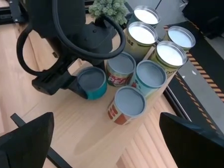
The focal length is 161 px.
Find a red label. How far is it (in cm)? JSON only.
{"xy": [119, 68], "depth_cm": 35.5}
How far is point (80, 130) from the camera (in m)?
0.323
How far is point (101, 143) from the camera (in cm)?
31.9
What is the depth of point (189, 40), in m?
0.367
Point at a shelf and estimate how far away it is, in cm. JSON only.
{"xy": [100, 134], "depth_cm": 32.7}
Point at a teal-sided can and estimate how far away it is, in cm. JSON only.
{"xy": [91, 82], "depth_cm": 33.1}
